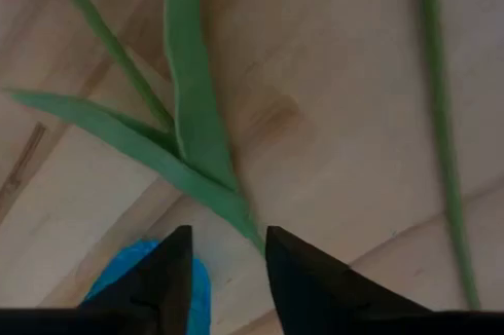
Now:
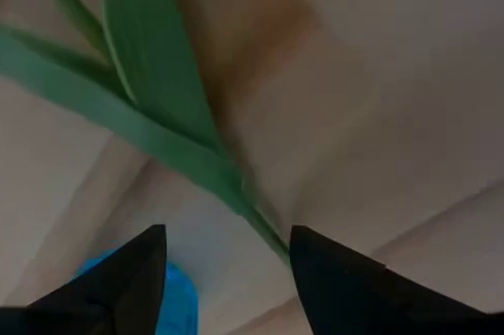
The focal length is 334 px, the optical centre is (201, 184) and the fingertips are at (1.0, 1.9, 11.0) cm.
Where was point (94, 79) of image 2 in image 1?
[161, 146]
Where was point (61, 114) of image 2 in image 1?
[122, 159]
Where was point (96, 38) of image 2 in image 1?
[163, 119]
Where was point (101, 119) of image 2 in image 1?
[157, 168]
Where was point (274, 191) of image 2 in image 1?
[269, 220]
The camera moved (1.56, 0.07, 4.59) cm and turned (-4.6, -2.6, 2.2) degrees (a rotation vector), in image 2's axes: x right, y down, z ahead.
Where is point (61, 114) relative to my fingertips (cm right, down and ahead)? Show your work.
Match in image 1: (122, 159)
Lens distortion: small
With the camera's turn undone = (122, 159) rotated by (4.6, 2.6, -2.2) degrees = (136, 135)
Parallax in x = 136 - 61 = 75 px
Pixels from centre = 136 - 201 = -65 px
Depth = (focal length * move right - pixels from centre * move ahead) / parallax = (334 * 1.56 - (-65) * 4.59) / 75 = (521.04 - (-298.35)) / 75 = 819.39 / 75 = 10.9 cm
Right of the camera = (x - centre x) * depth / focal length = (61 - 201) * 10.9 / 334 = -4.6 cm
Down from the camera = (y - centre y) * depth / focal length = (114 - 184) * 10.9 / 334 = -2.3 cm
From the fingertips = (right, down, depth) - fingertips = (-4.6, -2.3, 10.9) - (1.0, 1.9, 11.0) = (-5.6, -4.2, -0.1) cm
Would closing now pinch that exact spot? no
